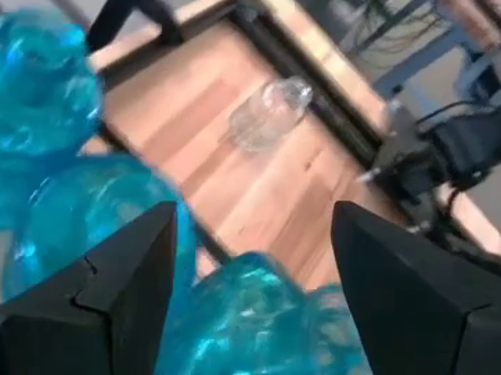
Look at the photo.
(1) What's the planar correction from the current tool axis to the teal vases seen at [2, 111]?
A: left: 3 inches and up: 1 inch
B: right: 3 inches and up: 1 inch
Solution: A
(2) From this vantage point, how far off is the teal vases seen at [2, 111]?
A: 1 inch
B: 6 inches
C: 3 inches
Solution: B
